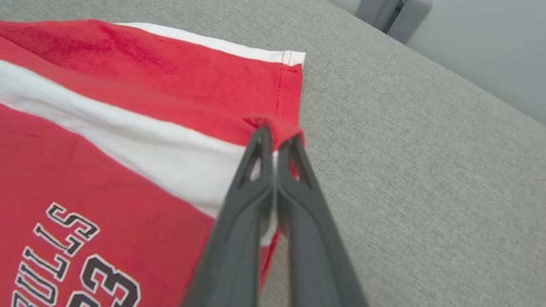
The actual distance between the point at 149,30 and the point at 525,41 is close to 52 centimeters.
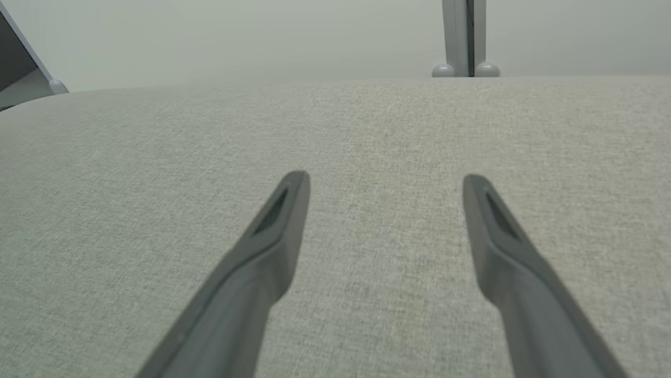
The actual distance between the point at 417,150 and the point at 627,240 is close to 13 centimeters.
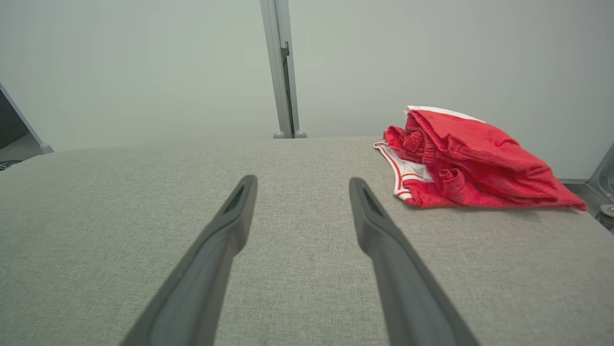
The actual distance between the point at 396,145 and the point at 247,85 is close to 49 centimeters.
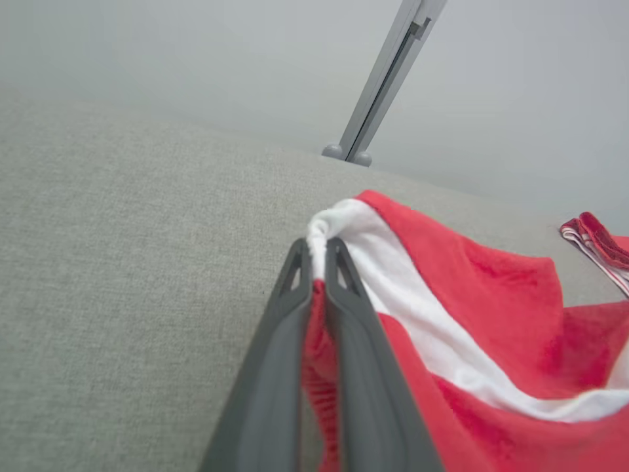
The actual distance between the point at 212,276 and the point at 19,311 is close to 9 centimeters.
